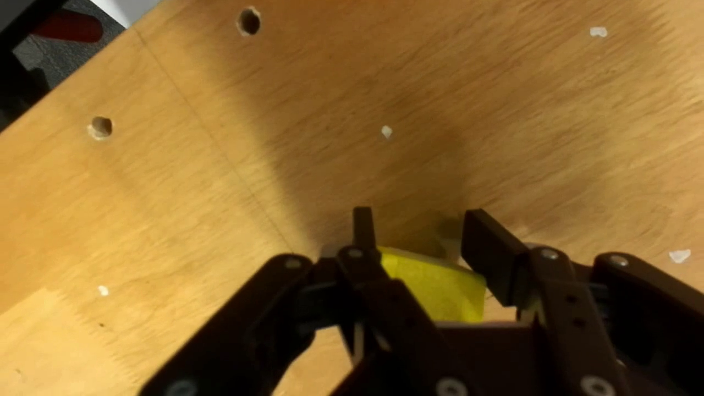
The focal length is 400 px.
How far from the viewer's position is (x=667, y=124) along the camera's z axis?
0.500ft

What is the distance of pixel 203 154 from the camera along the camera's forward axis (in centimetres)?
17.5

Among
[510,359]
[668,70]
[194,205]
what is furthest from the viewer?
[194,205]

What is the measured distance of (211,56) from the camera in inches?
6.38

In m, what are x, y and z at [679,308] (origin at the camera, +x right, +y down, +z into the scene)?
(0.080, 0.027, 0.099)

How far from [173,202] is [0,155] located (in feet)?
0.27

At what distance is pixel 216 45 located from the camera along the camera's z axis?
16.0cm

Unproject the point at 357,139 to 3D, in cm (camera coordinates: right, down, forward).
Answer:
(0.2, -2.5, 16.6)

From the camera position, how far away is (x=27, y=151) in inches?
7.21

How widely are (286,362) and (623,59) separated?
15.5cm

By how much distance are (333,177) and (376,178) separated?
0.060ft

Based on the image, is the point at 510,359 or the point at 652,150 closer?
the point at 510,359

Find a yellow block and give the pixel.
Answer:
(446,292)

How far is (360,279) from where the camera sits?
10.7 cm

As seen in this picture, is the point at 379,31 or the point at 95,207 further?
the point at 95,207

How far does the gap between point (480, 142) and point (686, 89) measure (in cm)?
7.5

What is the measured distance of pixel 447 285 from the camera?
0.15 metres

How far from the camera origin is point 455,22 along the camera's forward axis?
149 millimetres
